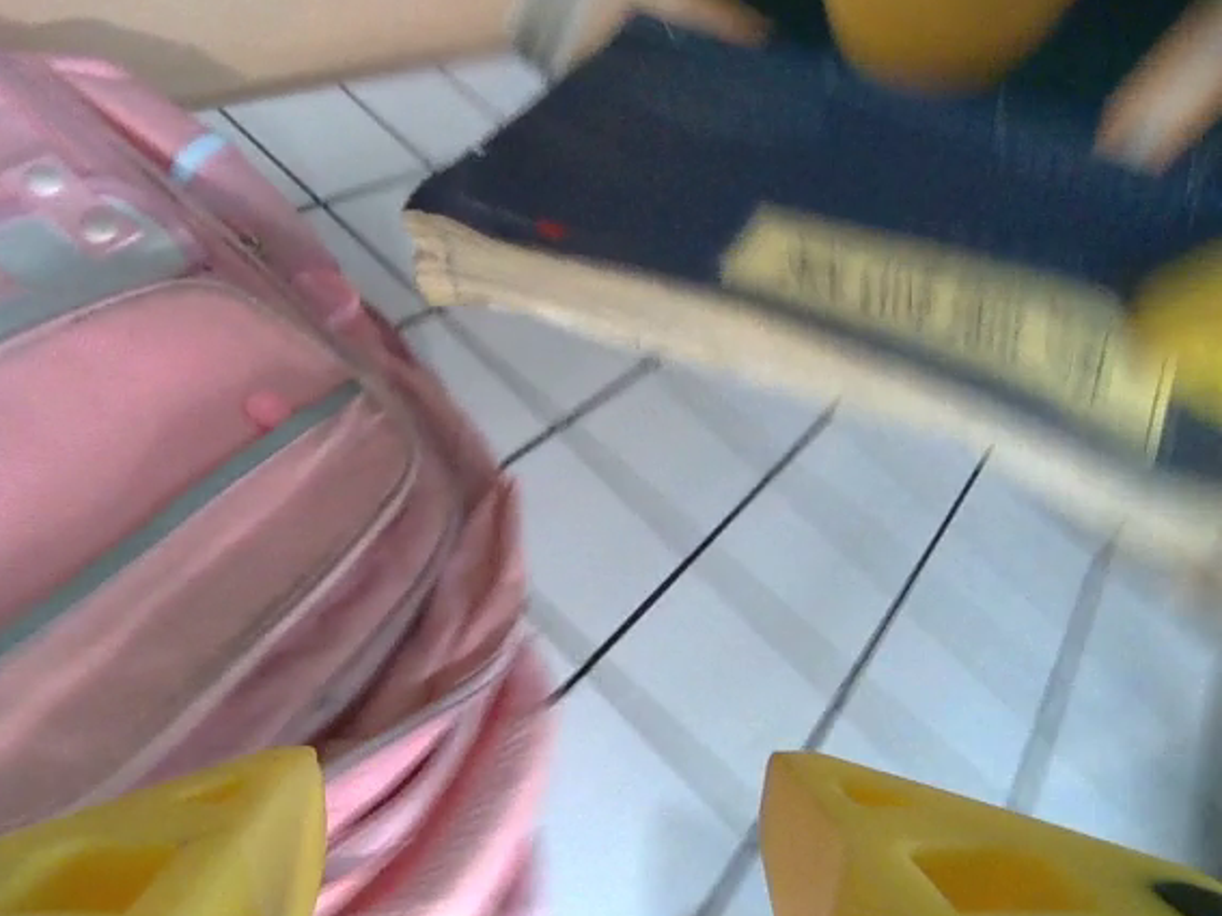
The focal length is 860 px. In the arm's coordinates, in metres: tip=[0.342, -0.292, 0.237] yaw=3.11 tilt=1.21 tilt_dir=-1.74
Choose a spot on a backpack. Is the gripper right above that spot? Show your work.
Backpack: at (123, 501)
Where the gripper would land: below the picture
Error right in the picture ≈ -0.084 m
Error up in the picture ≈ 0.138 m
Picture right, in the arm's axes = (cos(yaw), sin(yaw)) = (cos(3.11), sin(3.11)) = (-1.000, 0.032)
Picture up, in the arm's axes = (-sin(yaw), cos(yaw)) = (-0.032, -1.000)
Move = error right * picture right + error up * picture up = -0.084 * (-1.000, 0.032) + 0.138 * (-0.032, -1.000) = (0.080, -0.141) m
Target = tip + move = (0.342, -0.292) + (0.080, -0.141) = (0.422, -0.433) m
Length of the move = sqrt(0.080^2 + (-0.141)^2) = 0.162 m
Lined up (within 0.02 m)? 0.162 >= 0.02, so no
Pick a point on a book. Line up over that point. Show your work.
Book: at (770, 156)
Where the gripper would land: below the picture
Error right in the picture ≈ 0.062 m
Error up in the picture ≈ 0.170 m
Picture right, in the arm's axes = (cos(yaw), sin(yaw)) = (cos(3.11), sin(3.11)) = (-1.000, 0.032)
Picture up, in the arm's axes = (-sin(yaw), cos(yaw)) = (-0.032, -1.000)
Move = error right * picture right + error up * picture up = 0.062 * (-1.000, 0.032) + 0.170 * (-0.032, -1.000) = (-0.067, -0.168) m
Target = tip + move = (0.342, -0.292) + (-0.067, -0.168) = (0.275, -0.460) m
Length of the move = sqrt((-0.067)^2 + (-0.168)^2) = 0.181 m
Lined up to begin with (within 0.02 m)? 0.181 >= 0.02, so no
